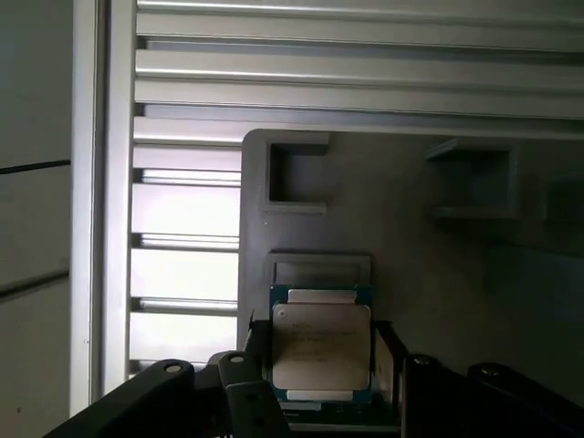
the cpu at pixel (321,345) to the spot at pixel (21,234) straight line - 1224 mm
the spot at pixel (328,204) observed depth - 211 mm
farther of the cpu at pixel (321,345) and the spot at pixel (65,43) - The spot at pixel (65,43)
